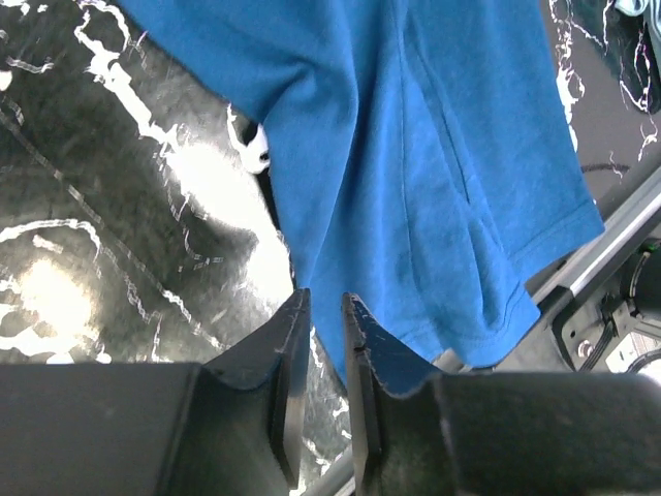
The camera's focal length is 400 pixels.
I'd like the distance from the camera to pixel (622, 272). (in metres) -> approx. 0.324 m
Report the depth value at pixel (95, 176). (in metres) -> approx. 0.170 m
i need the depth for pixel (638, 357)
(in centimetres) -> approx. 35.0 cm
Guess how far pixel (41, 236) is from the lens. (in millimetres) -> approx. 167 mm
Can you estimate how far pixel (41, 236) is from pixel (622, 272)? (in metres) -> approx. 0.391 m
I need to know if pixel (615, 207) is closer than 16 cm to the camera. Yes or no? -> no
